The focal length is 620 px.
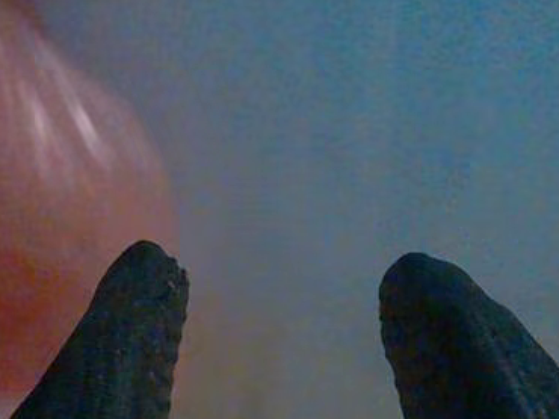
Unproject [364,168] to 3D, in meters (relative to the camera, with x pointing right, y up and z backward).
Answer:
(0.038, 0.018, -0.285)

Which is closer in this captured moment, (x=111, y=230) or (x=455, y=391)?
(x=455, y=391)

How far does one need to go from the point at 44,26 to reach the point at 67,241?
76 millimetres

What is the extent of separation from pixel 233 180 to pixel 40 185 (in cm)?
11.5

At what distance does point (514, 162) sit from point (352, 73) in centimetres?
8.3

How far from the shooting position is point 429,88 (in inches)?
10.03

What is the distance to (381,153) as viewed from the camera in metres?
0.279

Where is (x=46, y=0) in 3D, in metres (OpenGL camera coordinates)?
(-0.088, 0.078, -0.229)

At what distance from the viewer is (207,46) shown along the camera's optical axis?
24.6cm

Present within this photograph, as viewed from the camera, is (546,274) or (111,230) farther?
(546,274)

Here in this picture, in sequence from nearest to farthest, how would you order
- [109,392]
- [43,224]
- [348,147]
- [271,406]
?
[109,392] → [43,224] → [348,147] → [271,406]

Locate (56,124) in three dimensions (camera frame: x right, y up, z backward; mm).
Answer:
(-73, 28, -200)

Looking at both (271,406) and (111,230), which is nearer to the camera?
(111,230)

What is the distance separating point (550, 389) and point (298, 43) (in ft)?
0.649

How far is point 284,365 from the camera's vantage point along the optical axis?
402mm

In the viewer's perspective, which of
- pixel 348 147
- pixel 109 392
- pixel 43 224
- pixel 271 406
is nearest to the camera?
pixel 109 392

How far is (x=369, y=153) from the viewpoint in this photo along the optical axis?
27.9cm

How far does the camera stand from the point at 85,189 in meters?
0.208

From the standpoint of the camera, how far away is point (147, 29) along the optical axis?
0.240 m

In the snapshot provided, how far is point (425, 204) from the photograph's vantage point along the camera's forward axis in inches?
11.66

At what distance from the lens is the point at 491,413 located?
0.218ft

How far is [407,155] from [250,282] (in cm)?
11.9

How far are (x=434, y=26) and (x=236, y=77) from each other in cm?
7.9
